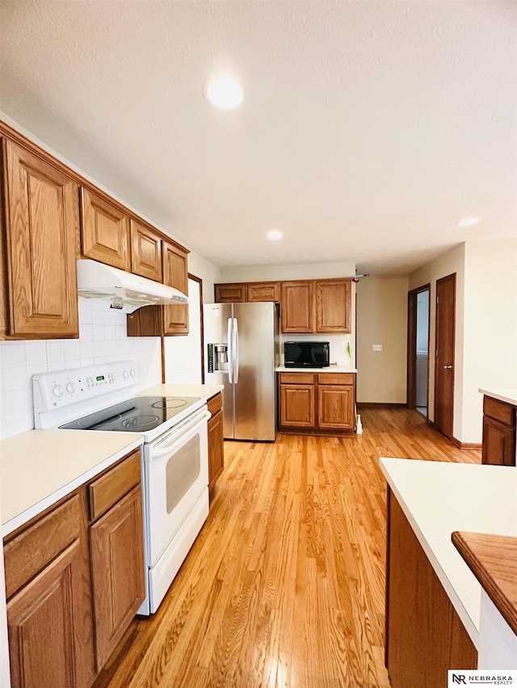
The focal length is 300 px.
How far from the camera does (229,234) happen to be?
296 cm

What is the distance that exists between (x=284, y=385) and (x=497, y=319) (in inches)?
100

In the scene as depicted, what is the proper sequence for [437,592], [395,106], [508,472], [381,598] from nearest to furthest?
[437,592] < [508,472] < [395,106] < [381,598]

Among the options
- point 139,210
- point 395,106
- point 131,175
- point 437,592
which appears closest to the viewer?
point 437,592

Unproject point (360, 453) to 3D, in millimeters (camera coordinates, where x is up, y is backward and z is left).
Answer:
(-1250, -3377, -1163)

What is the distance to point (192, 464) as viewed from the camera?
1912 millimetres

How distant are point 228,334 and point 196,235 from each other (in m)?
1.24

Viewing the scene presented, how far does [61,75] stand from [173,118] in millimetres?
419

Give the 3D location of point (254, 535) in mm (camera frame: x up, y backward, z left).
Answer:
(-1315, -2037, 25)

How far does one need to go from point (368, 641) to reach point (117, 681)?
1061mm

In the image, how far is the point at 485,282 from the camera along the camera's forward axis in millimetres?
3316

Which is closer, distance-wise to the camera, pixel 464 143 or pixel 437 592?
pixel 437 592

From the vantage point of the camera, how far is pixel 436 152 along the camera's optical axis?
64.2 inches

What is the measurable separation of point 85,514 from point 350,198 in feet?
7.95

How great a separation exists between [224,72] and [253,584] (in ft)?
7.87

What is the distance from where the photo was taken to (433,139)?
4.96ft

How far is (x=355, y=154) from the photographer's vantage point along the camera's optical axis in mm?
1646

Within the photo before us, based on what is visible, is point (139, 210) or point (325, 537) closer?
point (325, 537)

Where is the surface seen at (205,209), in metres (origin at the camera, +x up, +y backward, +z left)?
(1.08, -2.38, 0.42)

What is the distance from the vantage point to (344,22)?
0.92 meters

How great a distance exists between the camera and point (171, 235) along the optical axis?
9.77 feet

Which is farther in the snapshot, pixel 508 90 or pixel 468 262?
pixel 468 262

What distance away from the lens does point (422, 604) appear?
80cm
